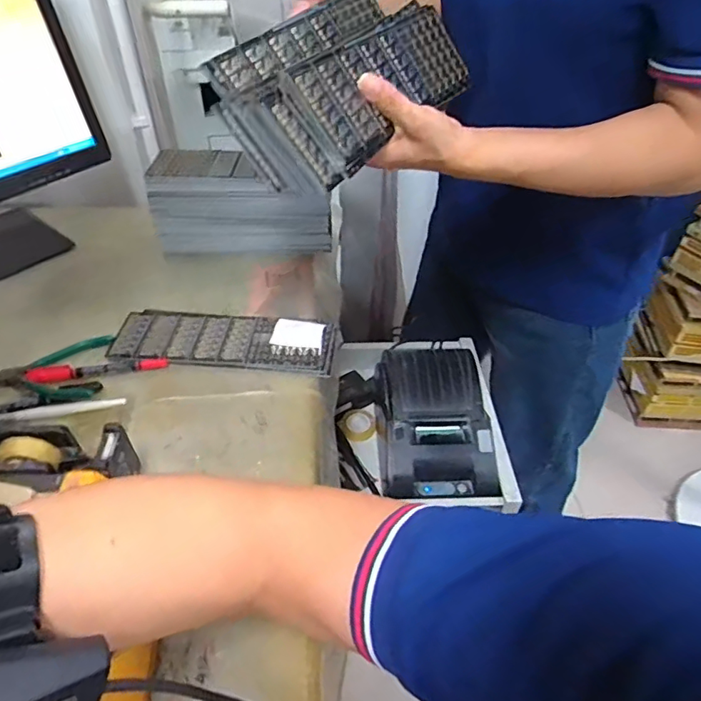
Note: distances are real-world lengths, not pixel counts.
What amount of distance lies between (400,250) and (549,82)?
73.2 centimetres

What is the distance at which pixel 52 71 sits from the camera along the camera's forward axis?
0.670m

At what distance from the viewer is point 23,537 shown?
22.6 centimetres

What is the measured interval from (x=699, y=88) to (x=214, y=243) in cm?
53.7

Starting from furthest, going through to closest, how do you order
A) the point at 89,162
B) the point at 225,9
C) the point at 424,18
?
1. the point at 225,9
2. the point at 89,162
3. the point at 424,18

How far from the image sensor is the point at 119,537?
0.245 metres

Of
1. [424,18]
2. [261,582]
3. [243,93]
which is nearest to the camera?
[261,582]

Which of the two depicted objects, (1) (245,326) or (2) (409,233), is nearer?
(1) (245,326)

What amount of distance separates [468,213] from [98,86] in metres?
0.559

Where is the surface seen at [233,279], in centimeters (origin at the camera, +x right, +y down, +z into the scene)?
(-15.1, -9.2, 69.5)

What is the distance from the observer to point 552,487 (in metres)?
0.871

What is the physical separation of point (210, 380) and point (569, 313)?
1.413 feet

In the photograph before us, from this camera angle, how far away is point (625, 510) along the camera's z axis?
1277mm

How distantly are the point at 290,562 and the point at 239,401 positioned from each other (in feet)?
0.949

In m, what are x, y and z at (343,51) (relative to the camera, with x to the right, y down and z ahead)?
(-0.006, -0.246, 0.442)

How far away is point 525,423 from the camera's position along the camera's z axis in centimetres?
81.4

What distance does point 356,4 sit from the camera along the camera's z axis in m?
0.522

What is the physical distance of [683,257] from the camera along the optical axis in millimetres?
1211

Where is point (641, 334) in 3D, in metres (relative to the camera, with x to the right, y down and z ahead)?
(0.754, -0.042, 1.394)

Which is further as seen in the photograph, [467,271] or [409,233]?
[409,233]

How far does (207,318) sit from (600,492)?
3.575 feet

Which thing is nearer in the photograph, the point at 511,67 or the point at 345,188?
the point at 511,67

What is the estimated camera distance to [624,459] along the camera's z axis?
151.1 centimetres
